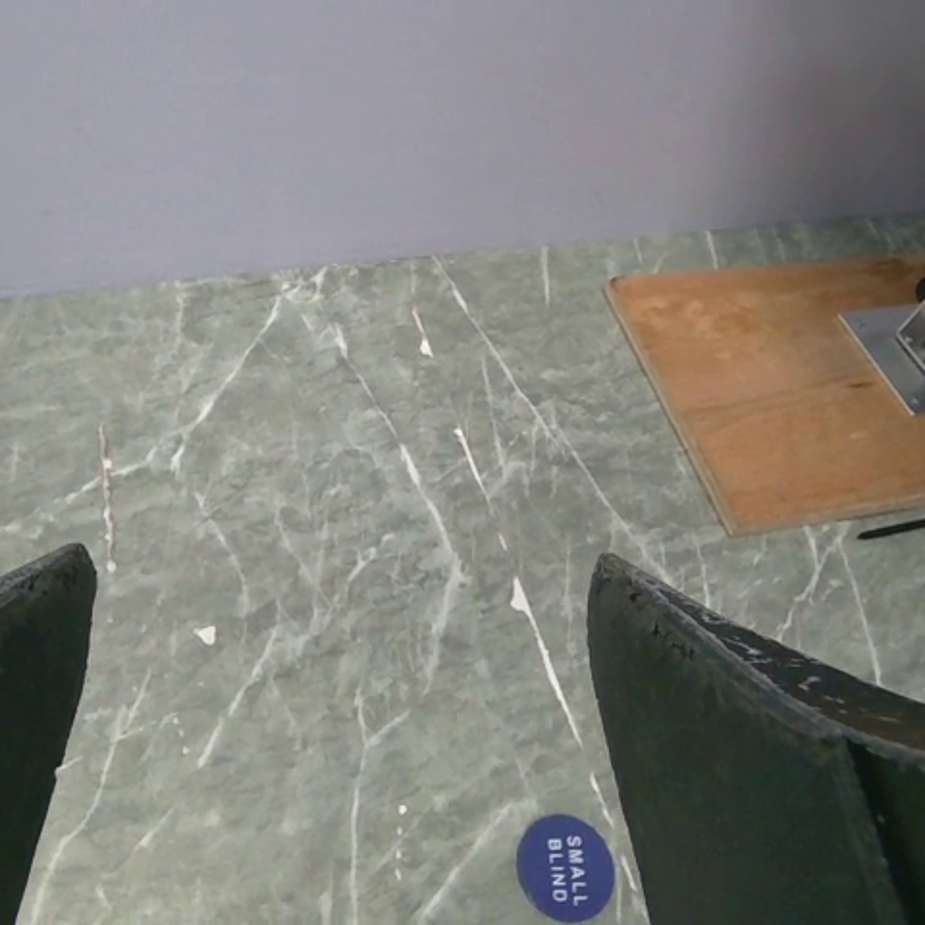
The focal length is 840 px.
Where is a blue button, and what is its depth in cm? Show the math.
Position in the image: (567, 864)
Edge pixels: (517, 868), (613, 868)
Apparent span = 613 - 517 = 96 px
Real span ≈ 4.8 cm
Distance = focal length * real span / apparent span = 840 * 4.8 / 96 = 42.0 cm
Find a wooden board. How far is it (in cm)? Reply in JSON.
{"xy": [794, 386], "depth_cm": 58.6}
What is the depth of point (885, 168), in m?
0.68
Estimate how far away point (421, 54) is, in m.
0.50
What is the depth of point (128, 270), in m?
0.58
